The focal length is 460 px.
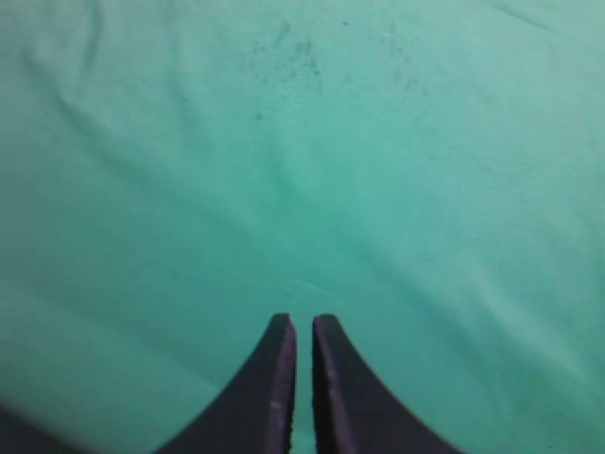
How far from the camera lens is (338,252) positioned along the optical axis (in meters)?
0.300

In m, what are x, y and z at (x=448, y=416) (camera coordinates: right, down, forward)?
(0.086, 0.124, 0.281)

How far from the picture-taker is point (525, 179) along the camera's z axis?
314 millimetres

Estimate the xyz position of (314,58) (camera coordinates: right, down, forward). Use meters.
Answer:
(0.007, -0.107, 0.328)

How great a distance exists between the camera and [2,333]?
28.6cm

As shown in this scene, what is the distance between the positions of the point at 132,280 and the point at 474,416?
0.739 feet

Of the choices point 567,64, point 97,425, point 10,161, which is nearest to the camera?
point 97,425

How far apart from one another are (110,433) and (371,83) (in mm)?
277

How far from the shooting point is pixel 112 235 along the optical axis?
0.300 meters

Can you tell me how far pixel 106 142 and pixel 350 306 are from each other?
19.4cm

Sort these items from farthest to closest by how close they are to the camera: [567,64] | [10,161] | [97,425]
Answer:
[567,64] → [10,161] → [97,425]

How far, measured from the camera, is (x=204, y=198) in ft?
1.003

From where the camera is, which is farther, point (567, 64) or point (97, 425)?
point (567, 64)

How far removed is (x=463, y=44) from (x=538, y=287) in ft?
0.572

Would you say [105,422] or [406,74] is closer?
[105,422]

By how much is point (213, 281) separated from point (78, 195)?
105 millimetres

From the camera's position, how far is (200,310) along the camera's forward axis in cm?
29.1

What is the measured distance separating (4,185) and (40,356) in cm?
11.2

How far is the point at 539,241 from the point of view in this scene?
1.000 feet

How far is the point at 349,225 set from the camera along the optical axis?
0.304 metres

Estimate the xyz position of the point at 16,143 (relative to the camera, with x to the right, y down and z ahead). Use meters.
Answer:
(-0.191, -0.044, 0.310)

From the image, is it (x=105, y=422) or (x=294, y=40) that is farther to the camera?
(x=294, y=40)

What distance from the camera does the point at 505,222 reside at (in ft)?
1.007
